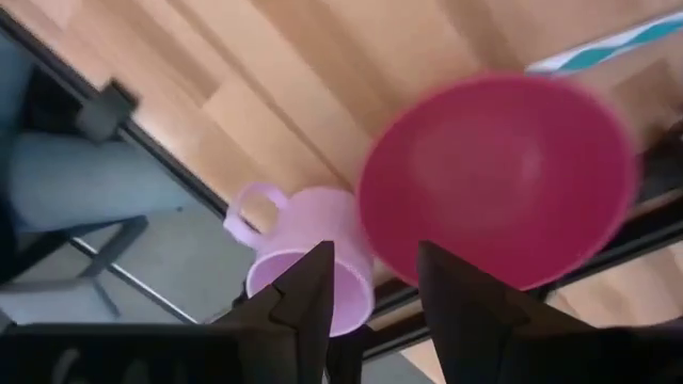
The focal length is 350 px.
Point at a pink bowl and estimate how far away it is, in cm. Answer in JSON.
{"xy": [495, 175], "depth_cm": 25.5}
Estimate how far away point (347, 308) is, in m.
0.249
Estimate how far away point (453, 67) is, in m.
0.232
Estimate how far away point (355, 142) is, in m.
0.270
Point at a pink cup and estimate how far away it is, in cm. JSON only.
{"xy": [292, 251], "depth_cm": 21.7}
